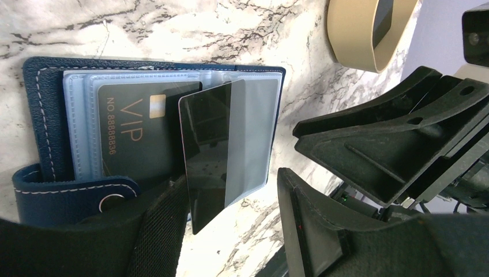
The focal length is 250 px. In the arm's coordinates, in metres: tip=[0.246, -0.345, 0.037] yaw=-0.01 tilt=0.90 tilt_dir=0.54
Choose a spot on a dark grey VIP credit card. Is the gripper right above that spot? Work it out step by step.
Dark grey VIP credit card: pixel (138, 106)
Where the gripper would land: (220, 165)
Gap right in the picture ~ -0.043 m
Gap up in the picture ~ 0.048 m
Picture right, in the arm's axes = (cos(yaw), sin(yaw)) = (cos(-0.01), sin(-0.01)) = (1.000, -0.010)
Picture up, in the arm's axes = (-sin(yaw), cos(yaw)) = (0.010, 1.000)
Move = gap right * picture right + gap up * picture up = -0.043 * (1.000, -0.010) + 0.048 * (0.010, 1.000) = (-0.043, 0.048) m
Goal = tip + move = (0.246, -0.345) + (-0.043, 0.048) = (0.203, -0.297) m
Distance to move = sqrt((-0.043)**2 + 0.048**2) = 0.064 m
Lined up (within 0.02 m)? 0.064 >= 0.02, so no
